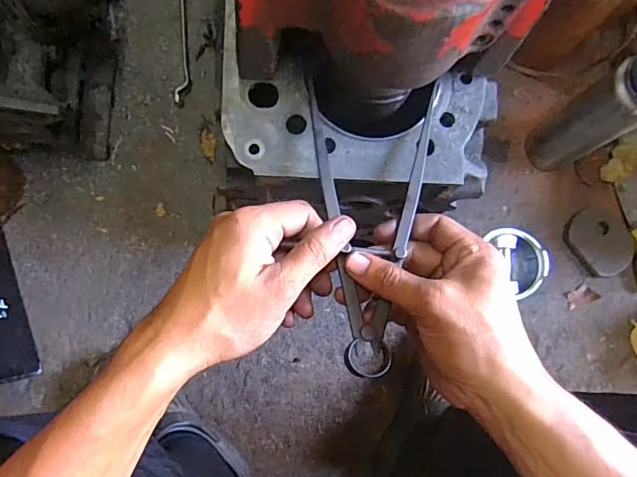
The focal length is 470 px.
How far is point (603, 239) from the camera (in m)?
0.755
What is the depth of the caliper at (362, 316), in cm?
31.0
